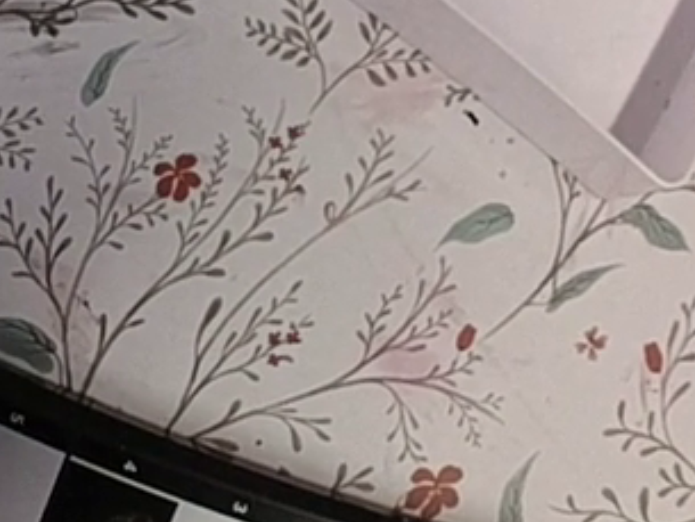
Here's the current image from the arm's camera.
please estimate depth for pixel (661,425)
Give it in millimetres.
about 251 mm
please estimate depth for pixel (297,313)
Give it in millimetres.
about 227 mm
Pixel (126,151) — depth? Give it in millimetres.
about 219 mm
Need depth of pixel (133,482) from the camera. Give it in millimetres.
about 199 mm
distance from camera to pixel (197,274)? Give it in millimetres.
about 222 mm
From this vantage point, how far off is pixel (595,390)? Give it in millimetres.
about 247 mm
